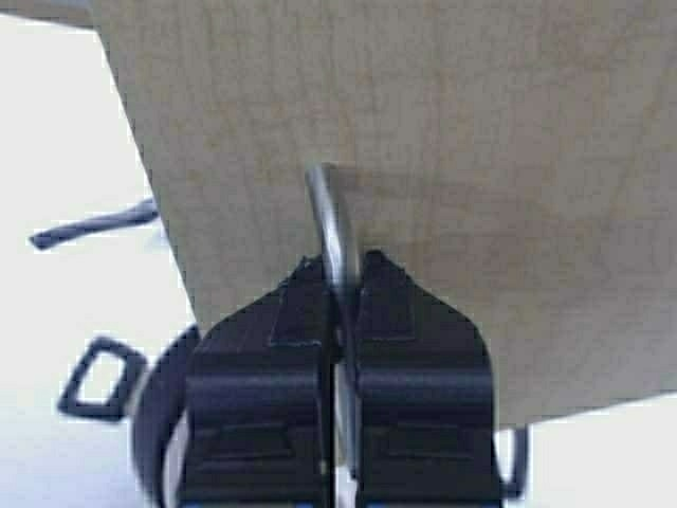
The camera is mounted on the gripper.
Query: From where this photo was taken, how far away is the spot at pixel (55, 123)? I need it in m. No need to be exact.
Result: 0.96 m
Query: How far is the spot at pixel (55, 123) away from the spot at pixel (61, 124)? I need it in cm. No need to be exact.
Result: 1 cm
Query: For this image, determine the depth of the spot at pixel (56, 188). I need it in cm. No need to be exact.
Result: 86 cm
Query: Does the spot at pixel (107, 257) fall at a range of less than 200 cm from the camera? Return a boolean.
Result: true
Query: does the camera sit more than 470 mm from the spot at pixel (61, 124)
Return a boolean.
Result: true
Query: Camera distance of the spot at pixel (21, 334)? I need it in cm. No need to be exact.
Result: 70 cm
